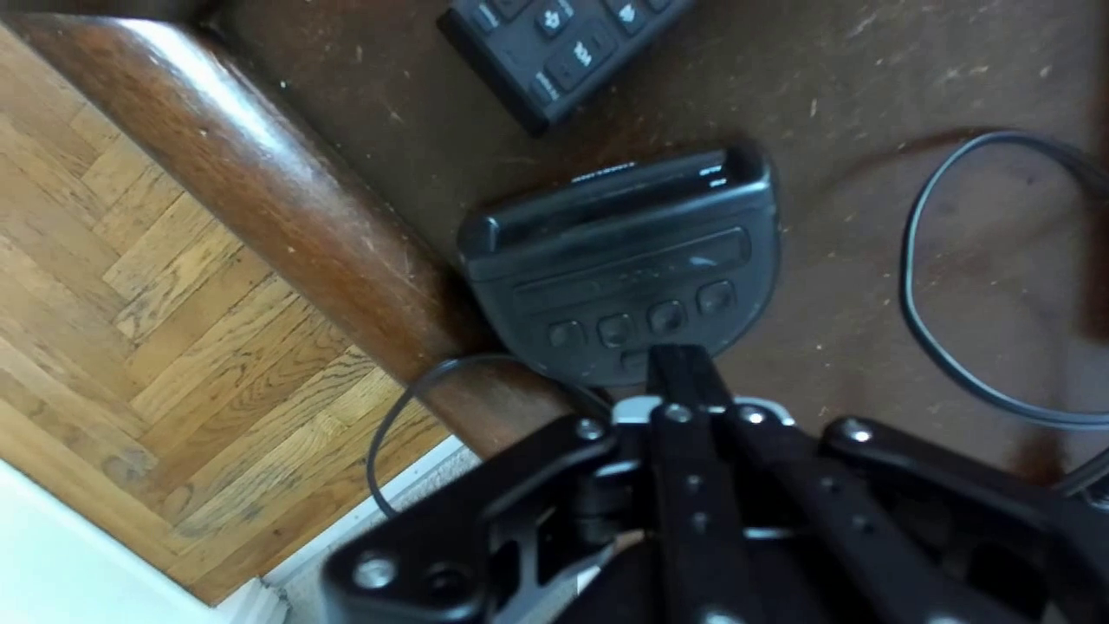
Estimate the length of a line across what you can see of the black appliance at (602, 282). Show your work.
Real size ≈ 8.8 cm
Edge pixels: (490, 322), (778, 221)
Apparent size = √((778 − 490)² + (322 − 221)²) = 305 px
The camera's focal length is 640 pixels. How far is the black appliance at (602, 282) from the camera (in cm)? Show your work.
Distance = focal length × real size ÷ apparent size = 640 × 8.8 ÷ 305 = 18.5 cm
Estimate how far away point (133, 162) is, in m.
0.883
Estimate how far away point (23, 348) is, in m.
1.015
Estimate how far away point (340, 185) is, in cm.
20.4
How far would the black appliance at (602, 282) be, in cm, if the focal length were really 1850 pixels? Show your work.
Distance = focal length × real size ÷ apparent size = 1850 × 8.8 ÷ 305 = 53.4 cm
